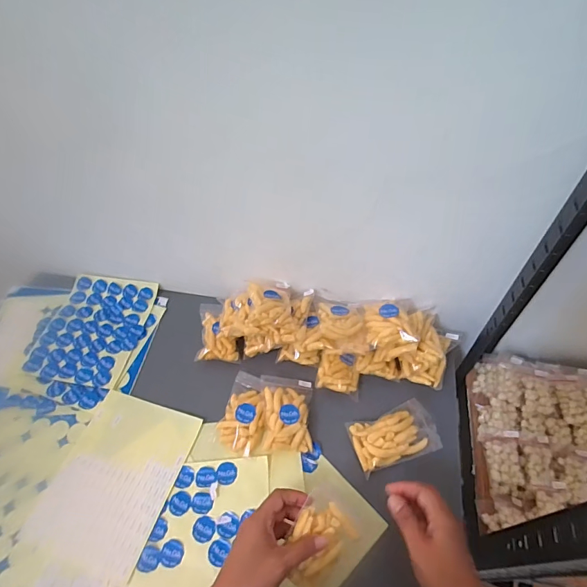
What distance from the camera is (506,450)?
20.70 inches

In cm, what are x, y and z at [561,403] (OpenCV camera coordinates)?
(38.3, 15.8, 55.3)

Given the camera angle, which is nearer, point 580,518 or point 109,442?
point 580,518

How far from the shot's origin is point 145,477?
525 millimetres

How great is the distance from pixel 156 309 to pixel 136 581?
0.399m

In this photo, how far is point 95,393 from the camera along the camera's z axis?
60.0 centimetres

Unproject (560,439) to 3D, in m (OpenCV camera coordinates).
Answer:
(0.372, 0.204, 0.539)

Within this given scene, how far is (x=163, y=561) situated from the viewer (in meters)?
0.465

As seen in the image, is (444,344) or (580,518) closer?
(580,518)

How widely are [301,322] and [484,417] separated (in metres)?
0.305

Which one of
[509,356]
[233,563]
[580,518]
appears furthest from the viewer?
[509,356]

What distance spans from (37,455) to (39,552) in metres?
0.125

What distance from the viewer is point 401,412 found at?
542 mm

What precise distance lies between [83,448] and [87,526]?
0.104 meters

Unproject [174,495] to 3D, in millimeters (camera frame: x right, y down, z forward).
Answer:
(-157, 268, 511)

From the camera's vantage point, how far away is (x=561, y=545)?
328 millimetres

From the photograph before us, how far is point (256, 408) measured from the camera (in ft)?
1.826

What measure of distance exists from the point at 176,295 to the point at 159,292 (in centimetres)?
3.3

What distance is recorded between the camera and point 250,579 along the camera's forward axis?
14.62 inches

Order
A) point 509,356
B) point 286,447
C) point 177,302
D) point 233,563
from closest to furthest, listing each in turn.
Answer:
point 233,563
point 286,447
point 509,356
point 177,302

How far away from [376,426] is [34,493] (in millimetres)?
470

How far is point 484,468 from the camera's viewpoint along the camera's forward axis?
1.768ft
